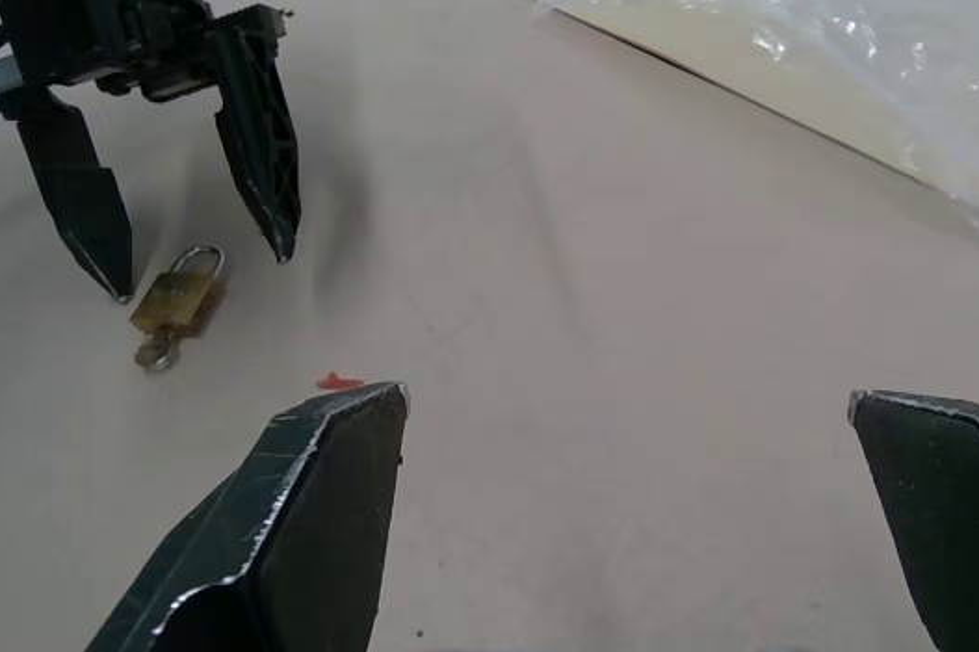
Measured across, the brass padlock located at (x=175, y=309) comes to 0.024 m.
